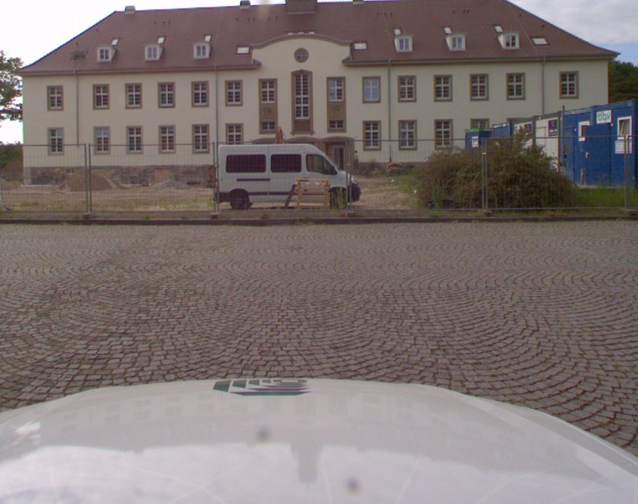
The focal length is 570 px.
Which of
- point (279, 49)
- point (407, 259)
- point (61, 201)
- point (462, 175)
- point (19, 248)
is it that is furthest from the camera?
point (279, 49)

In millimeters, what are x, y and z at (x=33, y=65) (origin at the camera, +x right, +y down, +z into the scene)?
(-25881, -16385, 47210)

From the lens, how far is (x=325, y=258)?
30.0ft

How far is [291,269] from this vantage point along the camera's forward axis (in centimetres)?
799

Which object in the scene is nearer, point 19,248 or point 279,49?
point 19,248

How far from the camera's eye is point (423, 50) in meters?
48.4

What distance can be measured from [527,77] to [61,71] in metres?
39.7

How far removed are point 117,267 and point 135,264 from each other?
12.7 inches

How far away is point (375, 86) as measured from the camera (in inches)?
1887

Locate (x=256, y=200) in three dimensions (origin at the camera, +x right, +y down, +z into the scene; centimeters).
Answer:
(-239, -188, 2074)

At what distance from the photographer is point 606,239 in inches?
424

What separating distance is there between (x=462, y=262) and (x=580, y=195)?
10.4 meters

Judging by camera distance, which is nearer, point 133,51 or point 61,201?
point 61,201

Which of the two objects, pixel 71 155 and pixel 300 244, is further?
pixel 71 155

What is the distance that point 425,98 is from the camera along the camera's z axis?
48.1 m

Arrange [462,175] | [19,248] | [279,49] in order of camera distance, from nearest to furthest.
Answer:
[19,248] → [462,175] → [279,49]

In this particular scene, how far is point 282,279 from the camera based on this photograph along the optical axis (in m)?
7.44

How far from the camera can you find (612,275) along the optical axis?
25.4 feet

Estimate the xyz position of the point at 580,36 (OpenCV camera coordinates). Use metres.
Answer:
(21.87, -18.22, 49.46)

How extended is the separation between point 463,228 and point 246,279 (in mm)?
6868

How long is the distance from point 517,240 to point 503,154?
703 centimetres

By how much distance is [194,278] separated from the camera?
7.43m

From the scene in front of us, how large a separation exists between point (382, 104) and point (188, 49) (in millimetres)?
17946
